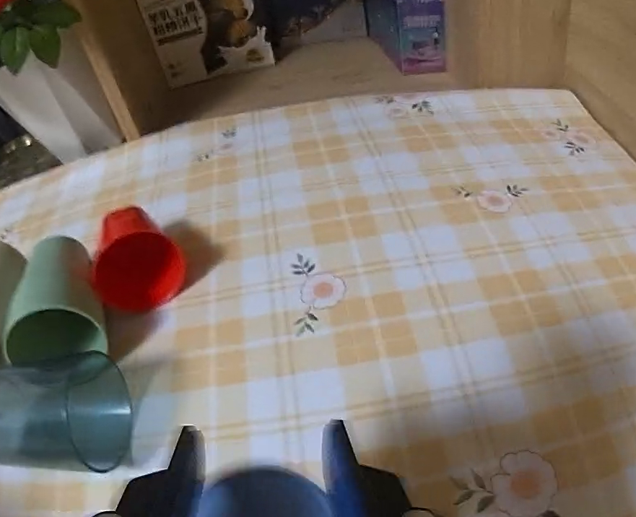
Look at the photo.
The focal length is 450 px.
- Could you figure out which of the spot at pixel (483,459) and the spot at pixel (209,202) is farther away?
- The spot at pixel (209,202).
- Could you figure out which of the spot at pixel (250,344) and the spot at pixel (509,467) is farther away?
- The spot at pixel (250,344).
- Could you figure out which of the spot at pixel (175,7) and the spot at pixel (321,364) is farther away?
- The spot at pixel (175,7).
